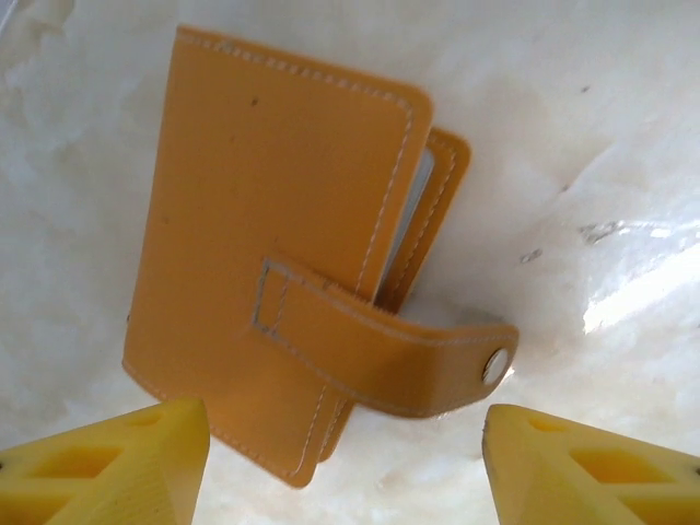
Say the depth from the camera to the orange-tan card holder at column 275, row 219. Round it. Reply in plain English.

The orange-tan card holder at column 275, row 219 has a depth from the camera of 10 centimetres.

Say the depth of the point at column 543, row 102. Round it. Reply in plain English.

The point at column 543, row 102 has a depth from the camera of 10 centimetres.

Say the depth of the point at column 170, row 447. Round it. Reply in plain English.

The point at column 170, row 447 has a depth from the camera of 8 centimetres.

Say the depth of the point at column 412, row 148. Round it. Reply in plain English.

The point at column 412, row 148 has a depth from the camera of 8 centimetres.

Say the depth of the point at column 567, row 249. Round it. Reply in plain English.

The point at column 567, row 249 has a depth from the camera of 10 centimetres.

